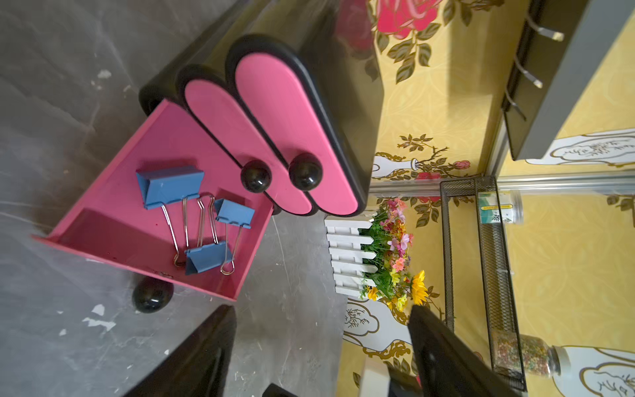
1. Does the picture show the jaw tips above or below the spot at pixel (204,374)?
In the picture, the jaw tips are above the spot at pixel (204,374).
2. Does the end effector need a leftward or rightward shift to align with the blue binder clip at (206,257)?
I'm going with left.
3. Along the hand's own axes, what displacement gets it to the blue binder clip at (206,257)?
The gripper should go 5.0 inches to the left, 3.3 inches down and 5.1 inches forward.
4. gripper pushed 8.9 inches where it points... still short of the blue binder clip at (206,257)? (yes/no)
No.
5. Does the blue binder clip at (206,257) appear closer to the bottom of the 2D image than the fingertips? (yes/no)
No.
